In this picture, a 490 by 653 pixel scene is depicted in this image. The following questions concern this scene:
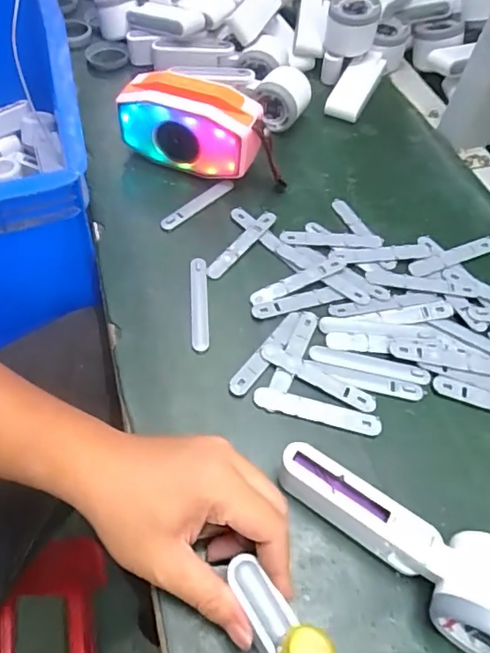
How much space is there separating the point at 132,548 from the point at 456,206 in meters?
0.442

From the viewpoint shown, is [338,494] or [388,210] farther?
[388,210]

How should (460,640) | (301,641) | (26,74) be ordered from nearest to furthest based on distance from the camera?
1. (301,641)
2. (460,640)
3. (26,74)

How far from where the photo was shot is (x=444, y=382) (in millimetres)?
446

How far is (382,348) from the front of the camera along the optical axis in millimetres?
456

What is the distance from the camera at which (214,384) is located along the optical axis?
16.88 inches

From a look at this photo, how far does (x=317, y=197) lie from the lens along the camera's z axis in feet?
1.784

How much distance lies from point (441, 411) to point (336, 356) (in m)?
0.086

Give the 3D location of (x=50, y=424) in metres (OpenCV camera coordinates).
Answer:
(-0.124, 0.061, 0.329)

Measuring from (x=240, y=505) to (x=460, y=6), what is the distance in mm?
650

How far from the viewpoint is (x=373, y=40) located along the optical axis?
0.601m

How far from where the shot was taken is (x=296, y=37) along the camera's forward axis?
24.35 inches

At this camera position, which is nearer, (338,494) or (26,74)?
(338,494)

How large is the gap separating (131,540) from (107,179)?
14.59 inches

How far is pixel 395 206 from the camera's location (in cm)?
54.2

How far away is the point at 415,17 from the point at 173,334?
1.740 ft

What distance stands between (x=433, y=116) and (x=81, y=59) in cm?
44.9

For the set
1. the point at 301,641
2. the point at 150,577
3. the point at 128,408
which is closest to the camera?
the point at 301,641

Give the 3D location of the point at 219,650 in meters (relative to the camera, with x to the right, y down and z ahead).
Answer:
(-0.018, 0.195, 0.348)

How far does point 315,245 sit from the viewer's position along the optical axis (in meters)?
0.503

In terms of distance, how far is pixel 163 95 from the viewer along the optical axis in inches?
18.47

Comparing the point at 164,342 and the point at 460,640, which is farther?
the point at 164,342

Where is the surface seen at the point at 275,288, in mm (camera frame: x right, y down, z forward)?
(25, -36, 475)
